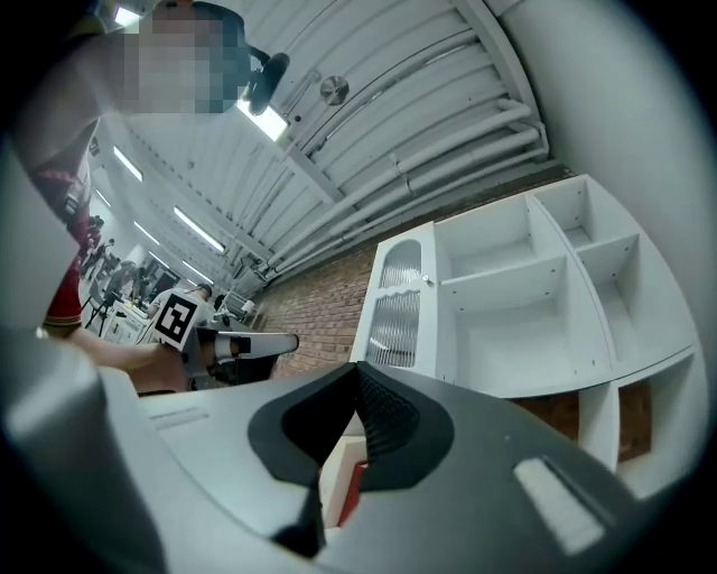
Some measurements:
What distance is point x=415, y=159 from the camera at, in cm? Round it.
96 centimetres
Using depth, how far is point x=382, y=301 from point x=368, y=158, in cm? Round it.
143 centimetres
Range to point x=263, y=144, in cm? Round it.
122 centimetres
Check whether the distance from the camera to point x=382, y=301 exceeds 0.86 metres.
Nope
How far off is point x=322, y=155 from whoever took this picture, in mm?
1423 millimetres
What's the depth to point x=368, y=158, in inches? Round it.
54 inches
